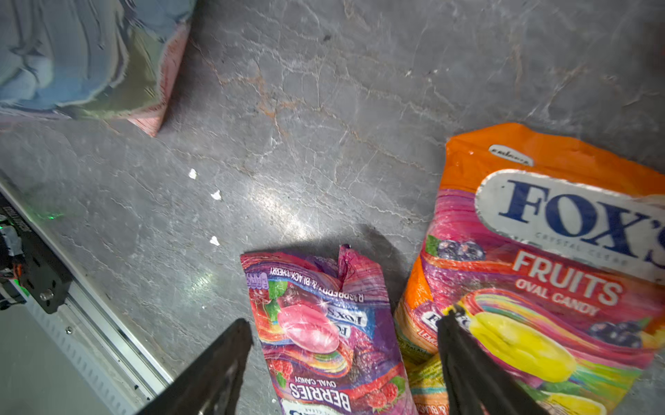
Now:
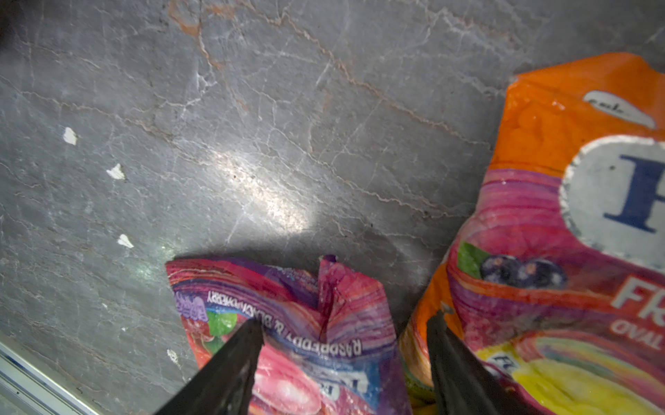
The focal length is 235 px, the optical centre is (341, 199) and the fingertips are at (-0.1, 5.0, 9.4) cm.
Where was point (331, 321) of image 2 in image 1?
[345, 282]
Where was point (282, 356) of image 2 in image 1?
[315, 309]
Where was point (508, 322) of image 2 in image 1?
[457, 285]
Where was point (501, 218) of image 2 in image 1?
[445, 217]
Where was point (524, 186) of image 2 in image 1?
[456, 198]
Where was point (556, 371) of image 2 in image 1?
[492, 321]
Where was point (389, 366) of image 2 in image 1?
[382, 315]
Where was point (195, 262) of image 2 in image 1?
[260, 253]
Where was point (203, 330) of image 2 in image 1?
[264, 296]
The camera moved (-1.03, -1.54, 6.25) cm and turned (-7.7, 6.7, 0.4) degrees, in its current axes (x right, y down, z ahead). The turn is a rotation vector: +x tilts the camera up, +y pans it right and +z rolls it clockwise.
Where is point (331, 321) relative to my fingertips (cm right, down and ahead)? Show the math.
Same point in image 1: (345, 282)
Lens distortion: small
With the camera's turn undone = (345, 282) rotated by (7.7, -6.7, -0.4) degrees = (318, 248)
Disparity in y = 248 - 321 = -73 px
Pixels from centre = 248 - 199 = 49 px
Depth = (focal length * move down - pixels from centre * move ahead) / disparity = (235 * (-1.54) - 49 * 6.25) / (-73) = (-361.9 - 306.25) / (-73) = -668.15 / (-73) = 9.2 cm
Right of the camera ~ -0.4 cm
Down from the camera ~ 4.5 cm
Offset = (right, down, depth) - fingertips = (-0.4, 4.5, 9.2) - (-0.1, 5.0, 9.4) = (-0.3, -0.5, -0.2) cm
Between the fingers? yes
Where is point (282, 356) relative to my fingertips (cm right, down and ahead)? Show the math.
Same point in image 1: (315, 309)
Lens distortion: small
With the camera's turn undone = (315, 309) rotated by (7.7, -6.7, -0.4) degrees = (289, 274)
Disparity in y = 274 - 356 = -82 px
Pixels from centre = 274 - 199 = 75 px
Depth = (focal length * move down - pixels from centre * move ahead) / disparity = (235 * (-1.54) - 75 * 6.25) / (-82) = (-361.9 - 468.75) / (-82) = -830.65 / (-82) = 10.1 cm
Right of the camera ~ -2.5 cm
Down from the camera ~ 6.3 cm
Offset = (right, down, depth) - fingertips = (-2.5, 6.3, 10.1) - (-0.1, 5.0, 9.4) = (-2.4, 1.3, 0.7) cm
Between the fingers? maybe
